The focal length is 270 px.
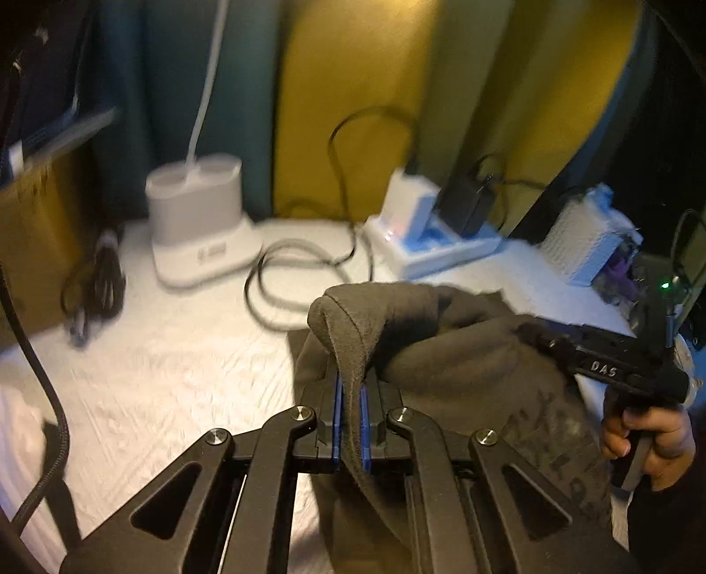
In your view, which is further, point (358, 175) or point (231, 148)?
point (358, 175)

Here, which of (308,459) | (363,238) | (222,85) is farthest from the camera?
(363,238)

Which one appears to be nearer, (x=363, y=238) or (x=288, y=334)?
(x=288, y=334)

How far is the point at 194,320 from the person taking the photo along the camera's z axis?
17.9 cm

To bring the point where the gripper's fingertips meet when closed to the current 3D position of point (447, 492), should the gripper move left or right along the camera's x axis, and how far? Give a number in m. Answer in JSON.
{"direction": "right", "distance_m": 0.022}

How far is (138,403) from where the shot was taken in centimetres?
12.5

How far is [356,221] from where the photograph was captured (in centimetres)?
30.2

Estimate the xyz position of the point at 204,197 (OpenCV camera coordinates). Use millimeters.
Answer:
(-122, -79, 192)

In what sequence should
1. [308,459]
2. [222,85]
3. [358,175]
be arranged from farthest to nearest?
[358,175], [222,85], [308,459]

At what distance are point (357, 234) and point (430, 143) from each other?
5.06 inches

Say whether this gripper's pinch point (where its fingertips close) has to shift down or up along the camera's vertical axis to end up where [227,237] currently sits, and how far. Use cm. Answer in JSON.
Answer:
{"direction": "up", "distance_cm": 8.6}

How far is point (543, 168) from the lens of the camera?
0.834 ft

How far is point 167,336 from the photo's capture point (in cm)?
16.3

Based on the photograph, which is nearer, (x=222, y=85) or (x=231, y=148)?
(x=222, y=85)

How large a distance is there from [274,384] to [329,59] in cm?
24.3

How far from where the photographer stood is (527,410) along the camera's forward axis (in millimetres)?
155

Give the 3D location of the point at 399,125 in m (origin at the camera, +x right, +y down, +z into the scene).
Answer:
(0.043, -0.145, 0.201)

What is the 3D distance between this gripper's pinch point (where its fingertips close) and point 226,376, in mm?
88

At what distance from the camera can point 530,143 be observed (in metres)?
0.237

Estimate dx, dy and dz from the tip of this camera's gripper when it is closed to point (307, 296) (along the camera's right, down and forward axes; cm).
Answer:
(-3.5, -3.1, 9.0)

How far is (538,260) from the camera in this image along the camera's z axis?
0.360m

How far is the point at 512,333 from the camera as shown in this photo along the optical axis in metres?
0.199

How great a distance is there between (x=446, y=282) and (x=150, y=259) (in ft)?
0.982

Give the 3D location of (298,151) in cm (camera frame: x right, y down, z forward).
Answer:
(-4.9, -13.2, 22.6)

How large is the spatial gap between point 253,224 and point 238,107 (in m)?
0.129

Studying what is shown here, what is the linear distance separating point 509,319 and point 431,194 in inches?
5.20

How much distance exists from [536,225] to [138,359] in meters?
0.522
